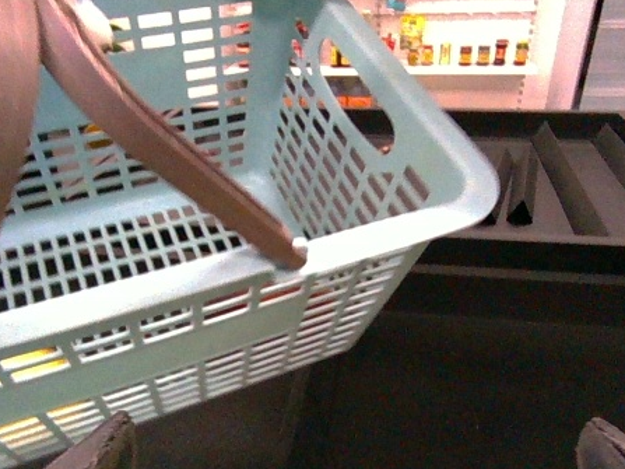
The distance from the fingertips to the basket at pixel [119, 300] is 14.5 cm.
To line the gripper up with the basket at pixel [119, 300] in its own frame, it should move 8.3 cm left and 3.5 cm down.
